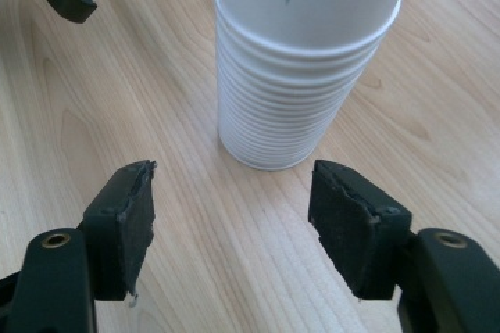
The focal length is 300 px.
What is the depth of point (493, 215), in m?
0.19
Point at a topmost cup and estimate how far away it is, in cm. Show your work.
Position in the image: (325, 27)
Opposite edges: (235, 27), (385, 27)
Apparent size = 385 - 235 = 150 px
Real size ~ 5.5 cm
Distance from the camera = focal length * real size / apparent size = 300 * 5.5 / 150 = 11.0 cm
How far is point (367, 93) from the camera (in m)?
0.23
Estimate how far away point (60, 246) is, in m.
0.07
